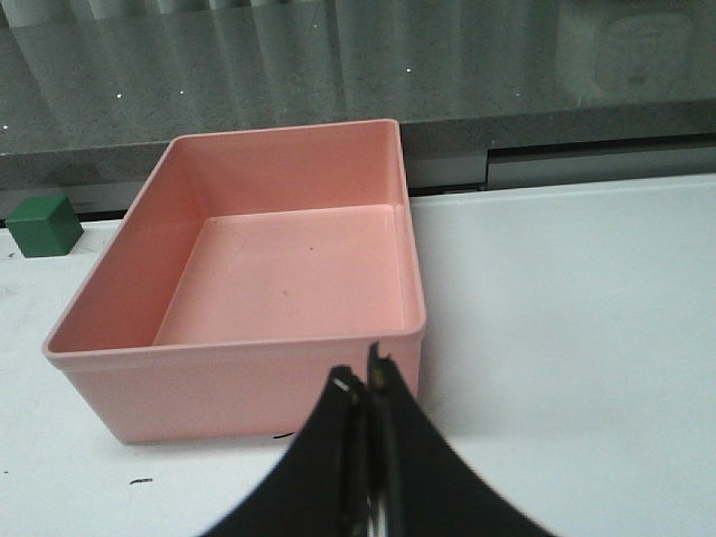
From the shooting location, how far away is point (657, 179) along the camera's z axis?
0.623m

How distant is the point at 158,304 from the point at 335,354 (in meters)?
0.231

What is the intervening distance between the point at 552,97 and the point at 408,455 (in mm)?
601

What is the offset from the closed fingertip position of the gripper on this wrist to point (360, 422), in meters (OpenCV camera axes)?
(-0.002, -0.004, -0.024)

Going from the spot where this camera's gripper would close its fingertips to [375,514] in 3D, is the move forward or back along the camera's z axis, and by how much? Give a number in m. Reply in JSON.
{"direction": "back", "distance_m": 0.018}

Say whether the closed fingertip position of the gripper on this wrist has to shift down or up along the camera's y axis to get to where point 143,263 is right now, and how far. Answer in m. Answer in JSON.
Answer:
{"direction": "up", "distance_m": 0.025}

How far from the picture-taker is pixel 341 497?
70 millimetres

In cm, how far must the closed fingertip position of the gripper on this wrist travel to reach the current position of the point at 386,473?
3.9

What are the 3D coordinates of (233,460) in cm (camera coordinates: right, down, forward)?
(-8.5, 14.3, 38.8)

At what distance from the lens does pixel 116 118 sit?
26.10 inches

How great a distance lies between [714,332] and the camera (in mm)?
442

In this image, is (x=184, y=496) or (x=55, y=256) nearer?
(x=184, y=496)

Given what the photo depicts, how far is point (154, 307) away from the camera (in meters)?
0.492

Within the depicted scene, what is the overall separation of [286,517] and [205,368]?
29.7 cm

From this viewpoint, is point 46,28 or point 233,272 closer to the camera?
point 233,272

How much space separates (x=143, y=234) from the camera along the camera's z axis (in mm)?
488

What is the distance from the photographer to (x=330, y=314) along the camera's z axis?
0.492m

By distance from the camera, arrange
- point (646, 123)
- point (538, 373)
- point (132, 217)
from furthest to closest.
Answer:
point (646, 123) → point (132, 217) → point (538, 373)

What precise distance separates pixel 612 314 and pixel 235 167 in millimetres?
398

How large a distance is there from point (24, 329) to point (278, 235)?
10.04 inches

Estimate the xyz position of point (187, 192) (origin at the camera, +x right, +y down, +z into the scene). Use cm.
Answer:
(-17.9, -6.7, 59.2)

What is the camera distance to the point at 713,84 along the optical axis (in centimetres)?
59.6

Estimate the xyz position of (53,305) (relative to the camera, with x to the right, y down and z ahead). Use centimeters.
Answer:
(-29.3, 4.9, 54.1)

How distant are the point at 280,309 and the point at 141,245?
0.435 ft

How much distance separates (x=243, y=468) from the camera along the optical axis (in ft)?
1.254

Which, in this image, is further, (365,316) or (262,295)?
(262,295)

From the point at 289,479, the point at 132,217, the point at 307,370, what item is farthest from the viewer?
the point at 132,217
